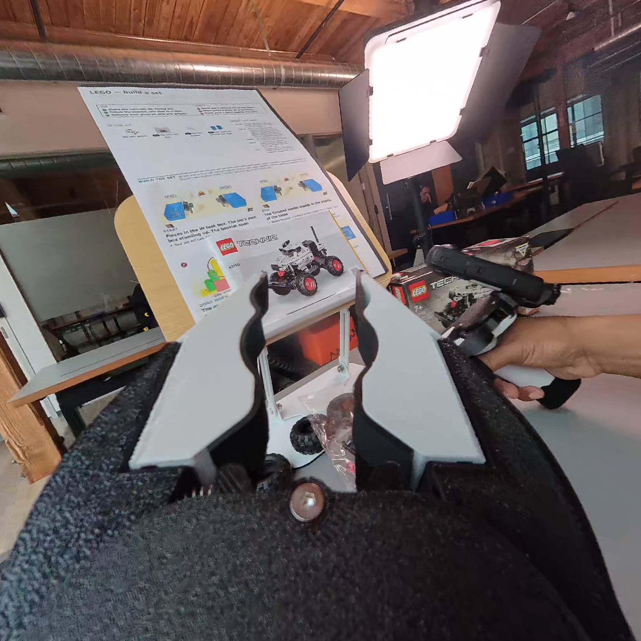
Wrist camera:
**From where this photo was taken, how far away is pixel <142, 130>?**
Maybe 40.9 centimetres.

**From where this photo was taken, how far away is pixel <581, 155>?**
Maybe 260.6 centimetres.

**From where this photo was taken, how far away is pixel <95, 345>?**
Maybe 328.0 centimetres.

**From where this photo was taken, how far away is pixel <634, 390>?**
Maybe 32.4 centimetres.

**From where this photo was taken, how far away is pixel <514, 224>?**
Maybe 372.7 centimetres.

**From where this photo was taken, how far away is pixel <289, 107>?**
Maybe 402.6 centimetres.

